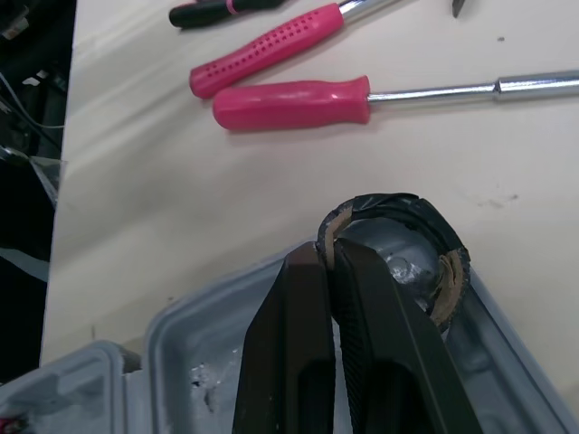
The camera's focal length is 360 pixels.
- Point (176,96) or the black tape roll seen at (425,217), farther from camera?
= point (176,96)
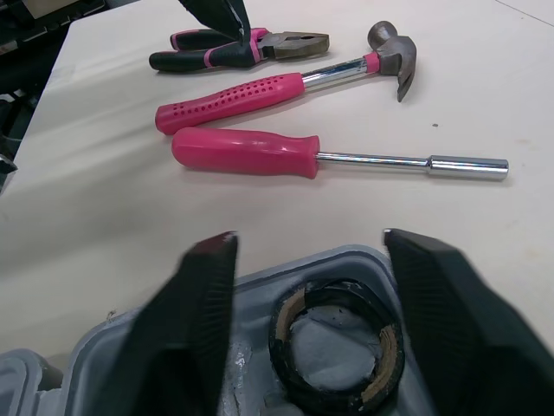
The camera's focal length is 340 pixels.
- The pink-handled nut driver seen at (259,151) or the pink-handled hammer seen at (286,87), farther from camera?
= pink-handled hammer
